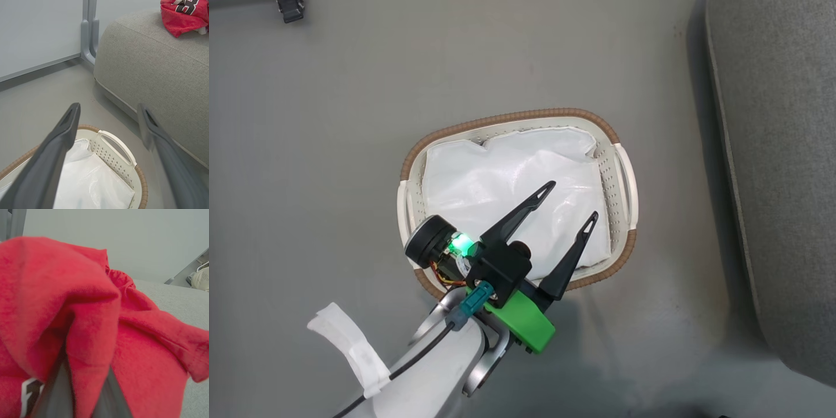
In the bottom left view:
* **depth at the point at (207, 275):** 129.8 centimetres
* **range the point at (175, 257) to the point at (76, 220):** 54.3 centimetres
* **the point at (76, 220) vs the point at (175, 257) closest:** the point at (76, 220)
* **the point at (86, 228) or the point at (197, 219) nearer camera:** the point at (86, 228)
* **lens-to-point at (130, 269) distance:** 72.8 centimetres
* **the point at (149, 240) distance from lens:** 64.1 centimetres
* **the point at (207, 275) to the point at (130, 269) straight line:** 90.3 centimetres
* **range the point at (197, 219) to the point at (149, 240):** 19.8 centimetres
